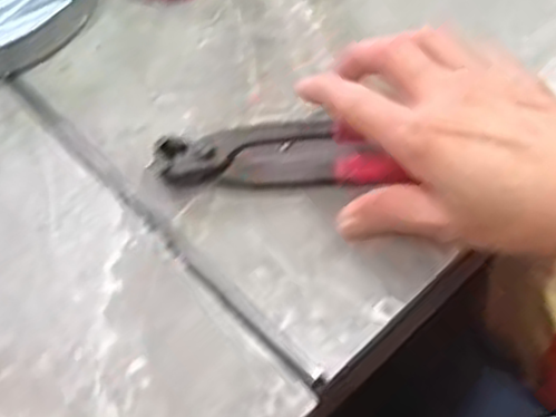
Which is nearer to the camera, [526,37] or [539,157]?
[539,157]

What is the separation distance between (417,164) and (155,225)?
0.136 metres

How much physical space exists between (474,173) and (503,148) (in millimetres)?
16

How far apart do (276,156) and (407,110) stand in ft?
0.284

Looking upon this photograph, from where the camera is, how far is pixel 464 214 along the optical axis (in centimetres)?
36.0

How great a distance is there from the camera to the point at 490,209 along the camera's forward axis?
13.84 inches

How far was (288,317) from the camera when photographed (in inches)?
15.52

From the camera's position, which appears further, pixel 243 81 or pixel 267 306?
pixel 243 81

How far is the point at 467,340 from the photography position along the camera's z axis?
2.316ft

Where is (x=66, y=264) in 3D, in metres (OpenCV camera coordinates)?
(-0.102, 0.027, 0.413)

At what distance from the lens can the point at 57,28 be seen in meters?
0.481

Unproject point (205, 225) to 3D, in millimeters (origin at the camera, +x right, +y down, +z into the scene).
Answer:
(-36, 8, 420)

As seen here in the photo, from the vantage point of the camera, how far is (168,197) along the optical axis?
0.429 meters

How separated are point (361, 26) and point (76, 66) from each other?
16.2 cm

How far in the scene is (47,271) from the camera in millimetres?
411

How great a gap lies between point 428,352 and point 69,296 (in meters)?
0.395

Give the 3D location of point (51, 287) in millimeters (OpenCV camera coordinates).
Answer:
(-108, 37, 407)

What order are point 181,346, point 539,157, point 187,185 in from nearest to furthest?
point 539,157 < point 181,346 < point 187,185

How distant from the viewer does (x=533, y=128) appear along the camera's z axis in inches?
13.90

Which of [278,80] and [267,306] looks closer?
[267,306]

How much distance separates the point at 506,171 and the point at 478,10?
17.1cm

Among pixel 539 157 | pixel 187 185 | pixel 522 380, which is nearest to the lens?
pixel 539 157

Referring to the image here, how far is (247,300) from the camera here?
1.311 ft
